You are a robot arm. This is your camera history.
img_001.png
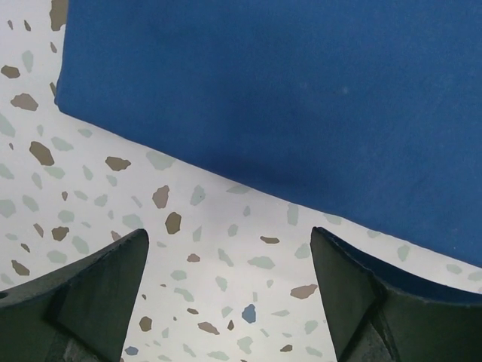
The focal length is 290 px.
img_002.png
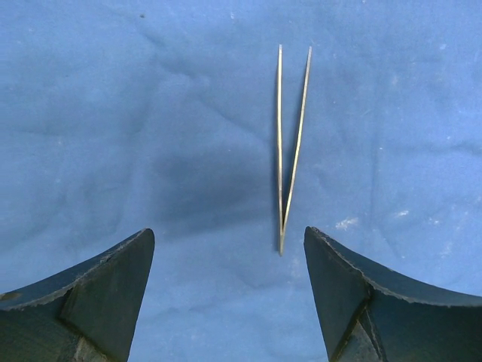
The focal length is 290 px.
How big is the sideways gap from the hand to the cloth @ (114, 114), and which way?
6.4 cm left.
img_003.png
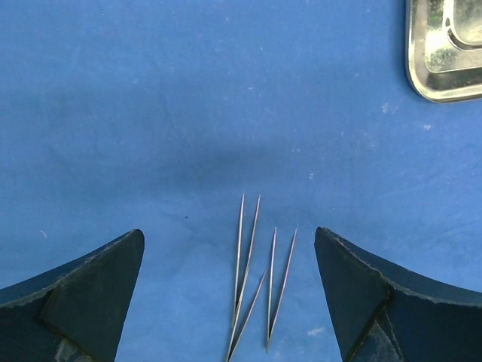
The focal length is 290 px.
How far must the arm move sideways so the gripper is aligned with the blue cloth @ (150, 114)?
5.7 cm left.
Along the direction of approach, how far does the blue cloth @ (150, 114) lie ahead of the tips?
Around 8.9 cm.
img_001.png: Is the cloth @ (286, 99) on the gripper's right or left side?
Right.
